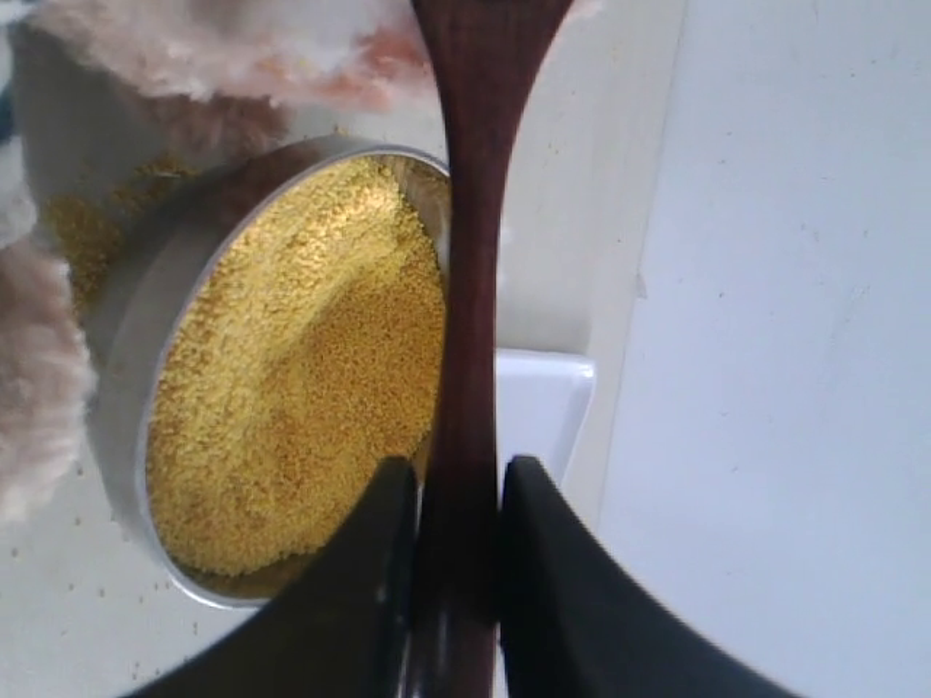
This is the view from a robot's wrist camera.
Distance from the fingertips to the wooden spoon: 7.4cm.
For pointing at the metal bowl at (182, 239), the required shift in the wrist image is up.
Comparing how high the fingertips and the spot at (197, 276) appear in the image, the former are lower.
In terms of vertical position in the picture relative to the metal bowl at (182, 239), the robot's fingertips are further down.
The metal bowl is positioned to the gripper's left.
